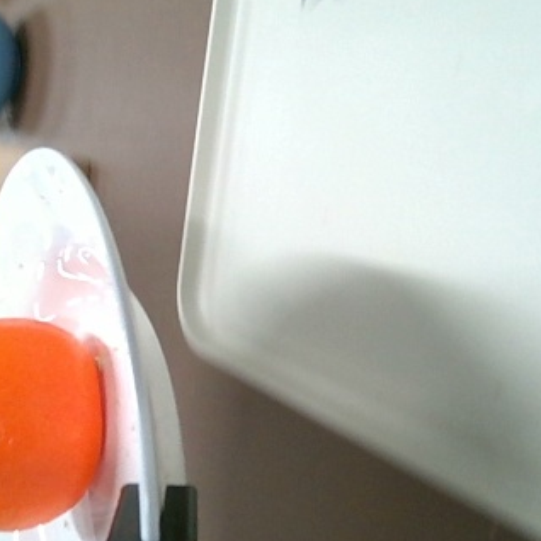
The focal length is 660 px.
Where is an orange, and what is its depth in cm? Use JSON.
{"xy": [11, 407], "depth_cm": 19.5}
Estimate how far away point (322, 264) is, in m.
0.29
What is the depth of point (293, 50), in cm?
31.2
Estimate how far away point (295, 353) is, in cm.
30.6
